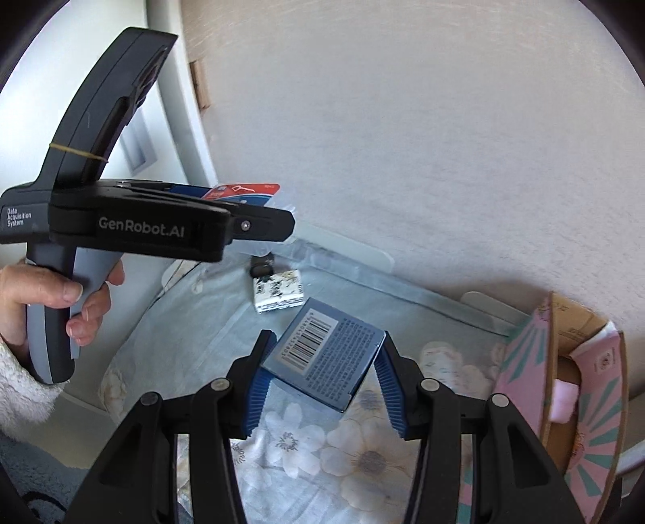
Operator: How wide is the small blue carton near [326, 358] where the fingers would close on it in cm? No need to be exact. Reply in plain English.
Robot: The breadth of the small blue carton near [326, 358] is about 4 cm.
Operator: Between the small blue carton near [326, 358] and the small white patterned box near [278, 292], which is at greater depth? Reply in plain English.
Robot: Comparing the small white patterned box near [278, 292] and the small blue carton near [326, 358], the more distant object is the small white patterned box.
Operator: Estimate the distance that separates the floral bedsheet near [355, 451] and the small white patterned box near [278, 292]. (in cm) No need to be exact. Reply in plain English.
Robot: The floral bedsheet near [355, 451] and the small white patterned box near [278, 292] are 20 cm apart.
